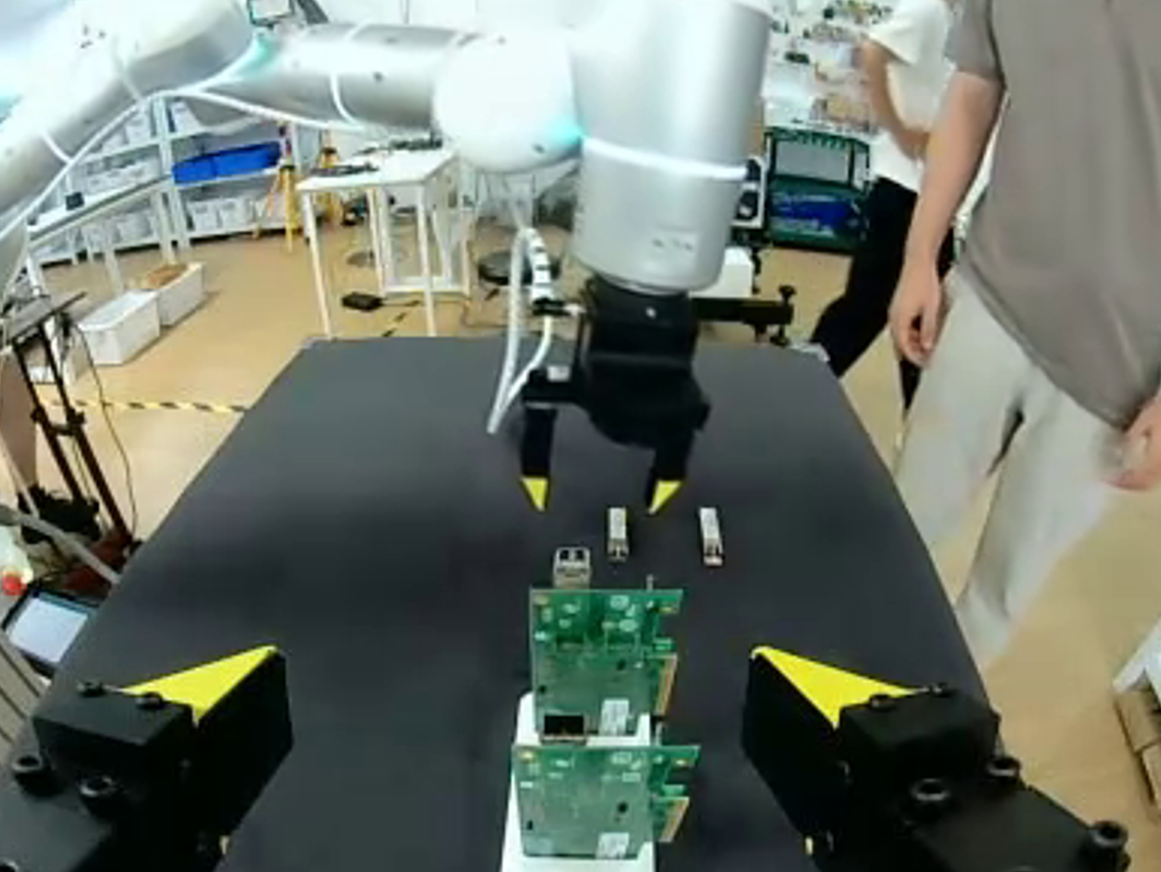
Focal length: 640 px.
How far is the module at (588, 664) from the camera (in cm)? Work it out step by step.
True size ≈ 6.6 cm
Edges: (533, 664), (675, 664)
Size in pixels = 675 - 533 = 142 px
Depth = focal length · true size / size in pixels = 640 · 6.6 / 142 = 29.7 cm
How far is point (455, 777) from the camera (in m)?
0.327
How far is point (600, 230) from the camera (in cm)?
35.3
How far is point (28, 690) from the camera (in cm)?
54.7
